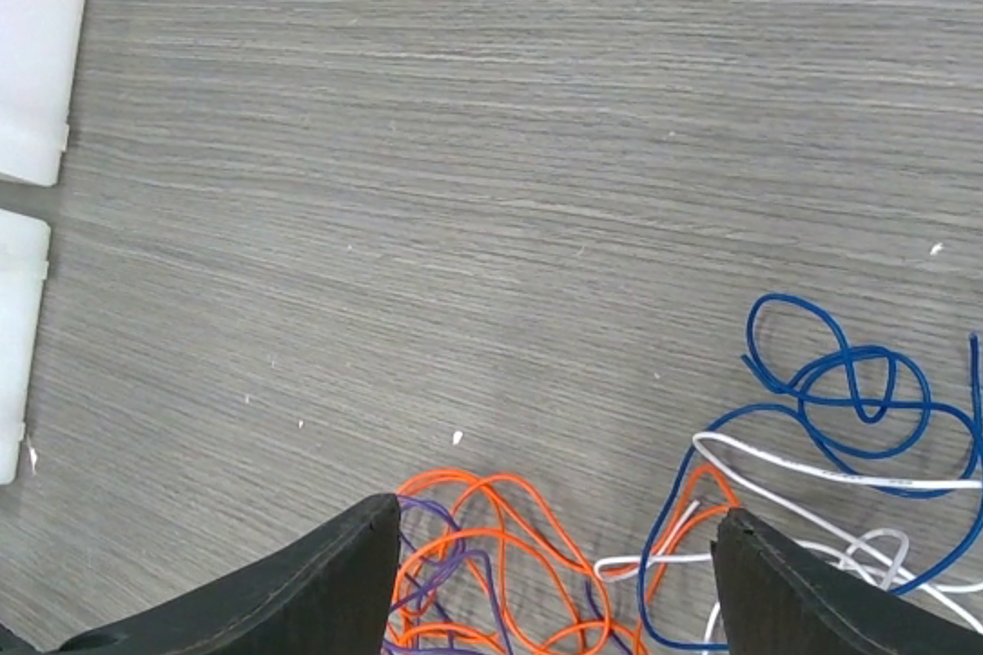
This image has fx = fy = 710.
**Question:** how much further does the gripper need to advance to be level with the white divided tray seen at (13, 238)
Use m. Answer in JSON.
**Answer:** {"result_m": 0.225}

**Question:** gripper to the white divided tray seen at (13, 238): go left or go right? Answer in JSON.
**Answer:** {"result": "left"}

